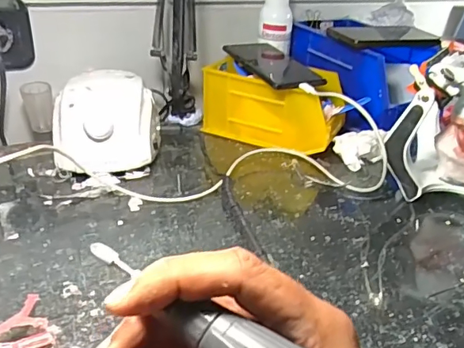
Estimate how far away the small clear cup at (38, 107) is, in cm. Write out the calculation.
Endpoints: (34, 81), (43, 133)
Actual size ≈ 5.9 cm
Size in pixels = sqrt((43 - 34)^2 + (133 - 81)^2) = 53 px
Focal length ≈ 500 px
Distance = focal length * actual size / size in pixels = 500 * 5.9 / 53 = 55.7 cm
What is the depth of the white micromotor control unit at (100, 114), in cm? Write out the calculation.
Endpoints: (52, 122), (160, 122)
Actual size ≈ 12.0 cm
Size in pixels = 160 - 52 = 108 px
Distance = focal length * actual size / size in pixels = 500 * 12.0 / 108 = 55.6 cm
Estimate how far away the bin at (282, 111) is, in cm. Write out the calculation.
Endpoints: (203, 97), (345, 116)
Actual size ≈ 19.1 cm
Size in pixels = sqrt((345 - 203)^2 + (116 - 97)^2) = 143 px
Distance = focal length * actual size / size in pixels = 500 * 19.1 / 143 = 66.8 cm
